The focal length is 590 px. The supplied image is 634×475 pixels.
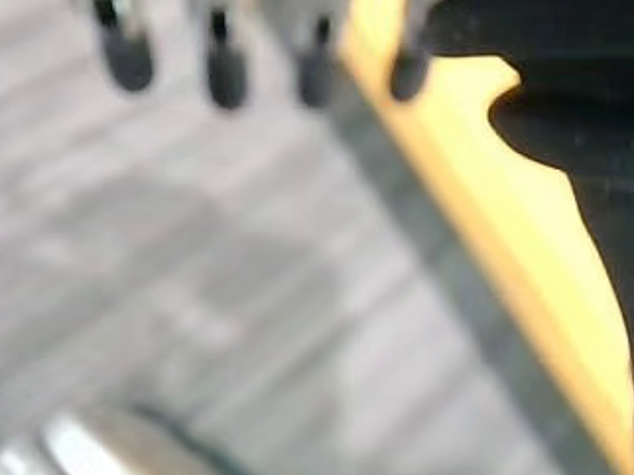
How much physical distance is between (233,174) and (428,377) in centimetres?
29.8

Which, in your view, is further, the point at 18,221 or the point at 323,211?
the point at 323,211

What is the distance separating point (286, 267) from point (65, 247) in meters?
0.223

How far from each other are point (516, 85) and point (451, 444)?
2.052ft

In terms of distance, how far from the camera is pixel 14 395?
1.674 feet

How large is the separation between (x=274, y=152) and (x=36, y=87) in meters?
0.254

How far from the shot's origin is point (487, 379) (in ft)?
2.229

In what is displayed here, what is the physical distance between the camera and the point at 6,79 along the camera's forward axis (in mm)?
559

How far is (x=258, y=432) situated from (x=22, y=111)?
15.41 inches

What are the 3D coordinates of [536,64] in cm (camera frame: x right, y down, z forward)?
(2.6, -2.0, 7.3)

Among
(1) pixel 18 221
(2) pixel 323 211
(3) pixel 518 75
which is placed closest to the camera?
(3) pixel 518 75

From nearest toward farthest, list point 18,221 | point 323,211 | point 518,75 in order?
1. point 518,75
2. point 18,221
3. point 323,211

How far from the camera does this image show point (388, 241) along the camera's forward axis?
2.208 ft

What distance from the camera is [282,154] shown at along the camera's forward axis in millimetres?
648

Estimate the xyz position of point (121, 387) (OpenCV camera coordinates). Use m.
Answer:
(-0.181, 0.139, 0.543)

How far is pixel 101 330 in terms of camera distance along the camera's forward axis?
0.546m

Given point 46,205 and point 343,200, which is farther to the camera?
point 343,200

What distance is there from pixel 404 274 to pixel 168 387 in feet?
0.922

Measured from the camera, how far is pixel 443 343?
0.670m

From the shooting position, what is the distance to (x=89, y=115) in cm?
58.1

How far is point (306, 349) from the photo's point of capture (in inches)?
24.15

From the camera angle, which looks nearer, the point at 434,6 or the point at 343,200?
the point at 434,6

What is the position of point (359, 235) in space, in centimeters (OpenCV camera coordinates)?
(4.7, -0.3, 66.1)
